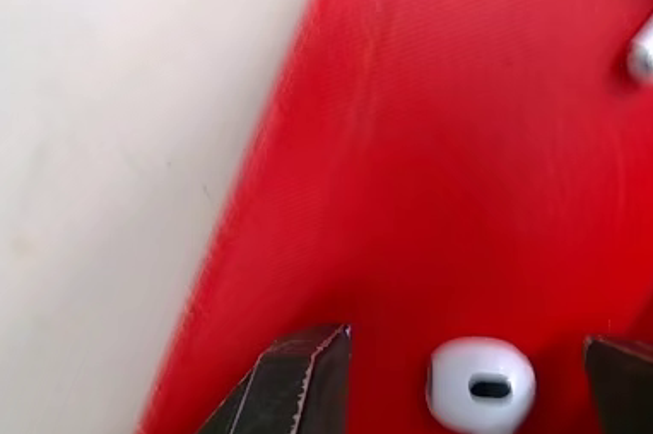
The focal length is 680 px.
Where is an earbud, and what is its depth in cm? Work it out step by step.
Pixel: (482, 385)
Edge pixels: (438, 419), (523, 419)
Size in pixels = 523 - 438 = 85 px
Physical size ≈ 1.4 cm
Distance from the camera = focal length * physical size / size in pixels = 680 * 1.4 / 85 = 11.2 cm
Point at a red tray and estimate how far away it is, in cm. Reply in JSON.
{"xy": [462, 171], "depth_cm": 10.1}
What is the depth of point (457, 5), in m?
0.09
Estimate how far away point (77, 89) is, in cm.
9.1
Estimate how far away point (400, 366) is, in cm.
10.8
